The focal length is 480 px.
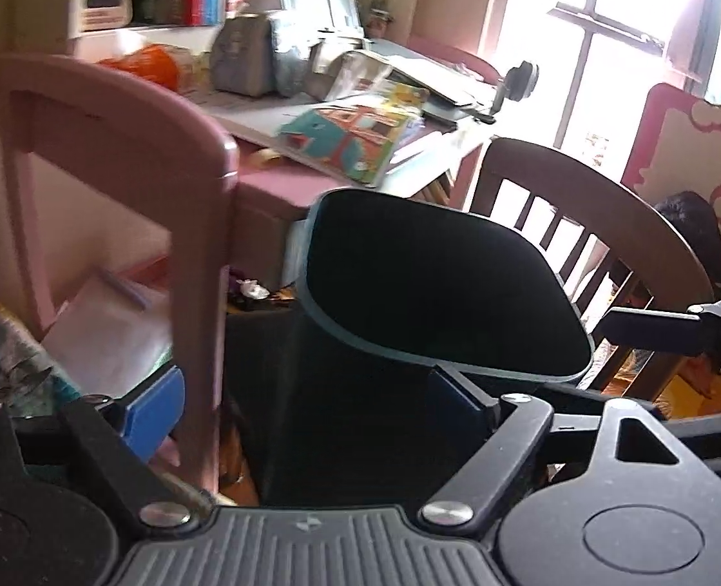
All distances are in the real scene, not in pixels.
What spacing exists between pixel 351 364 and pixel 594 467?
224 mm

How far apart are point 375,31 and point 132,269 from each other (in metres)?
0.95

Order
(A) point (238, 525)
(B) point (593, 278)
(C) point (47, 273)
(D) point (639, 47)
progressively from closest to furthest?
(A) point (238, 525) < (B) point (593, 278) < (C) point (47, 273) < (D) point (639, 47)

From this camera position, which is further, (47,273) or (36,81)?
(47,273)

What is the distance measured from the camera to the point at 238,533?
0.178 ft

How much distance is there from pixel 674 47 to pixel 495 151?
1012 mm

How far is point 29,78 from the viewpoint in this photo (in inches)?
18.75

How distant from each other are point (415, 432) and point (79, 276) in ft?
2.79

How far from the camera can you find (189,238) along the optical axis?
442 millimetres

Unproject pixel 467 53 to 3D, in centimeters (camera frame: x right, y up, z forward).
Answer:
(33.7, 70.6, 130.3)

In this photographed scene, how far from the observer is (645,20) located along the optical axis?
7.343 feet

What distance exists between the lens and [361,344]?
28.0 centimetres

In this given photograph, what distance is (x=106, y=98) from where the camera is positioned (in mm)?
417

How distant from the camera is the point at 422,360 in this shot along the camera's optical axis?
0.28 meters

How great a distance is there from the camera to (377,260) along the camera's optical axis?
48.5cm

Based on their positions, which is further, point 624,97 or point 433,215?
point 624,97

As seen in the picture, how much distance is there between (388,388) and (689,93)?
1351mm

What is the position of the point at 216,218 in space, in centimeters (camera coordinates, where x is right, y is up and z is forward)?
(-13.2, 6.8, 42.8)

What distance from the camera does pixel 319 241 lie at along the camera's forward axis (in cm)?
43.8

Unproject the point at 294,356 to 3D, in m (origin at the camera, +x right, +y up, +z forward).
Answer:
(-0.045, -0.044, 0.332)

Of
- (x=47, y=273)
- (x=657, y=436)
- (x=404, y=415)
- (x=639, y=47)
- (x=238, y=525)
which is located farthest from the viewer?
(x=639, y=47)

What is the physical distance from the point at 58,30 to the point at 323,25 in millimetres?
653
